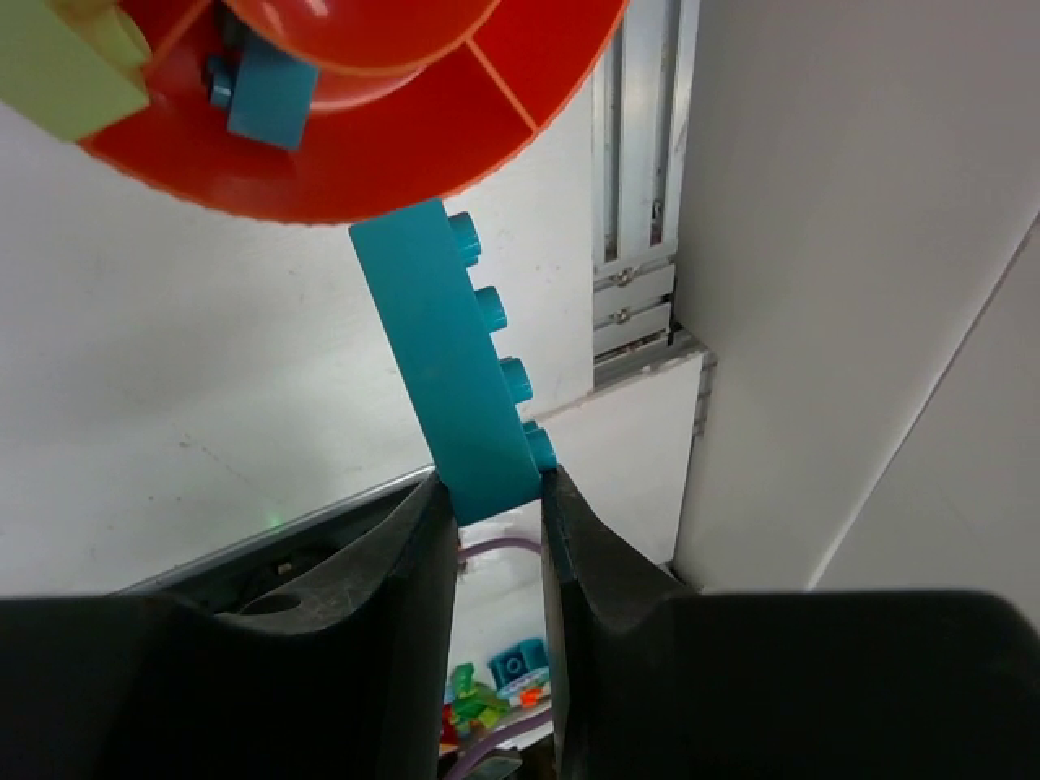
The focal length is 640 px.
Looking from the camera, where would a wedge on the teal brick located at (460, 358) stop it from drifting sideways into the pale green brick located at (65, 73), left or right? left
Would shifting the pale green brick located at (65, 73) a little to the left in the picture bring it closer to the teal brick located at (460, 358) there? no
If this photo were flipped upside down, would the pale green brick located at (65, 73) appear above the teal brick located at (460, 358)? no
